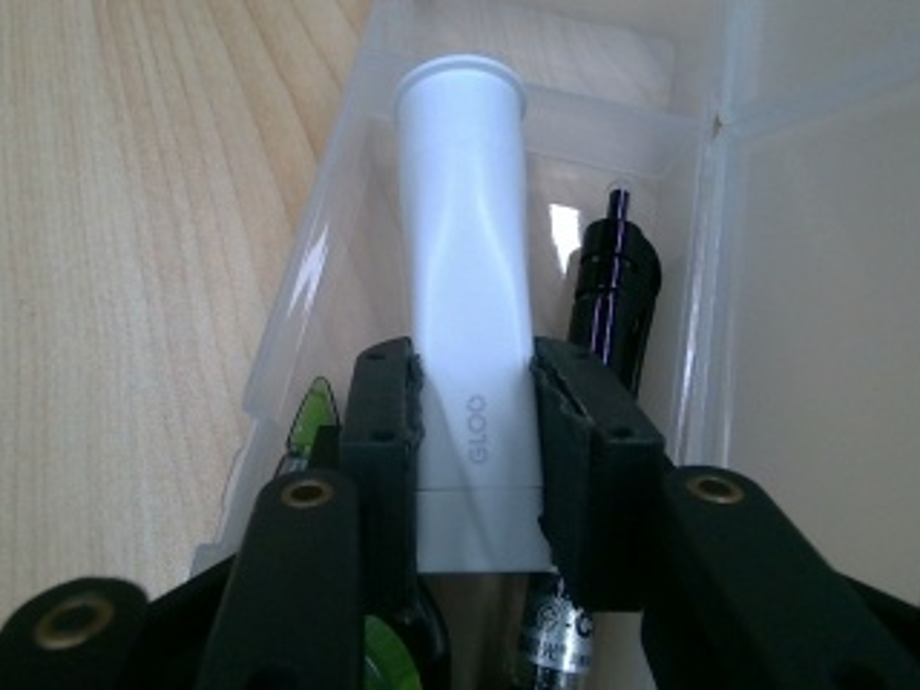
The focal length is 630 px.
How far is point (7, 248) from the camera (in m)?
0.128
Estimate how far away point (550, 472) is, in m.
0.079
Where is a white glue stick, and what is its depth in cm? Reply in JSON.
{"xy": [467, 271], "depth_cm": 9.0}
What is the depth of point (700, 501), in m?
0.063
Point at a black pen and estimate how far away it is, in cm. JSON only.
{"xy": [613, 288], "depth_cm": 11.9}
